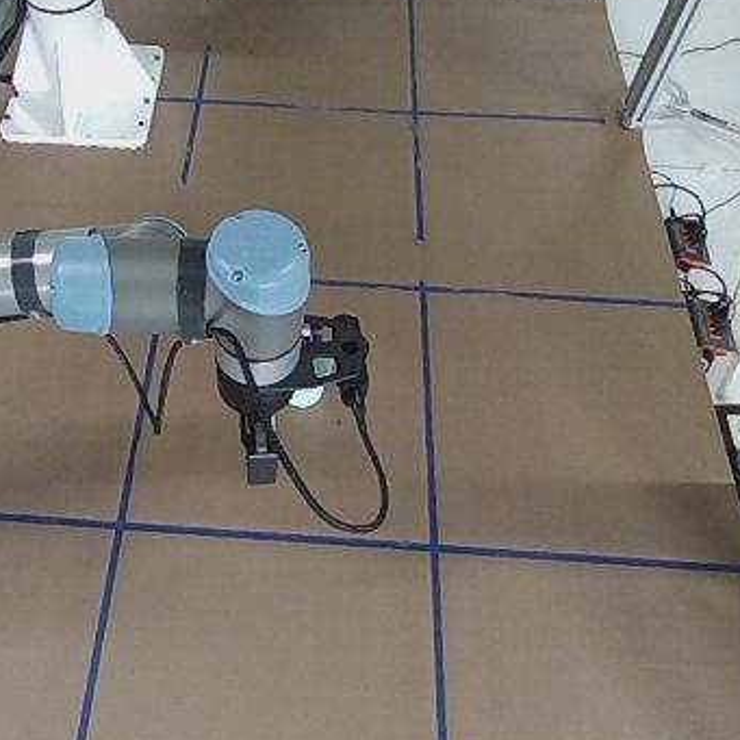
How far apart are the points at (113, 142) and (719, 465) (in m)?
1.065
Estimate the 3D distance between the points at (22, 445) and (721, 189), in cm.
131.3
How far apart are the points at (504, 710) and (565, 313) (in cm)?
57.2
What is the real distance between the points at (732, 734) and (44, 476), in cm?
86.6
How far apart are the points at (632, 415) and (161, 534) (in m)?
0.664
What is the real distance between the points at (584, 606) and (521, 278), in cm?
49.4
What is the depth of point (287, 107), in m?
1.471
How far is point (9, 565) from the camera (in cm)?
99.5
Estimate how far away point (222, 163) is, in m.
1.395
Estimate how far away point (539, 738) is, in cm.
88.6
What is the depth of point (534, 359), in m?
1.166
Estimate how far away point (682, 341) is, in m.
1.184
